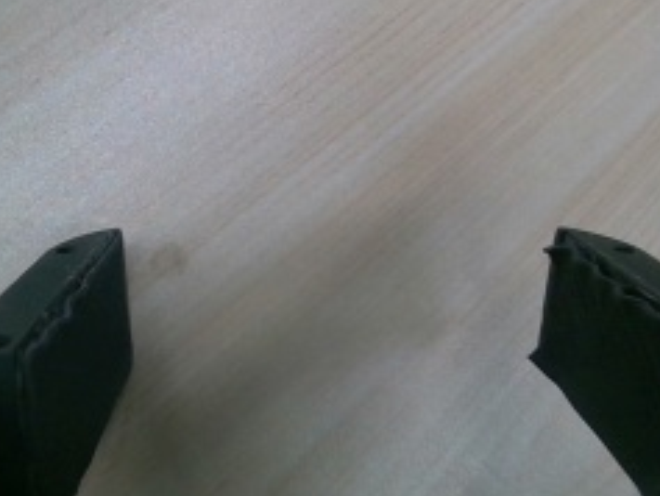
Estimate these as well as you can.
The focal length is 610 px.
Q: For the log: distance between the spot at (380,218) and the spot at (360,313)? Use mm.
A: I get 19 mm.
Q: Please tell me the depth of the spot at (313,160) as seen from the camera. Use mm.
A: About 117 mm from the camera.
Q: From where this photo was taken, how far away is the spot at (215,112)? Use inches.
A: 4.4 in, roughly.
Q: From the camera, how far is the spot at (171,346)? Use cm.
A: Looks like 10.6 cm.
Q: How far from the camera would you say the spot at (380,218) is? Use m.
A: Approximately 0.120 m.
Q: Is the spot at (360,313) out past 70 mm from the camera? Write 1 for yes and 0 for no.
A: 1
